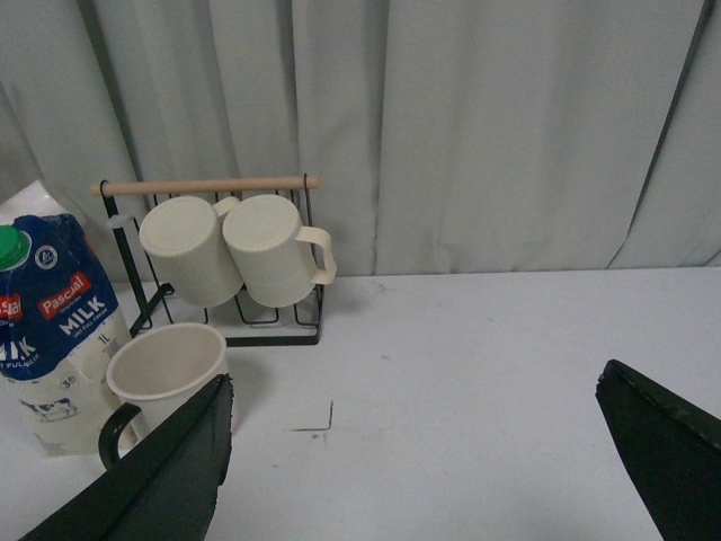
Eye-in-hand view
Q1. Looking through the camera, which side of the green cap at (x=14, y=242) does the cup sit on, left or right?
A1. Right

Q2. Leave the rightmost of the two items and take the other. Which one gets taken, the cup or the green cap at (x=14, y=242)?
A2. The green cap

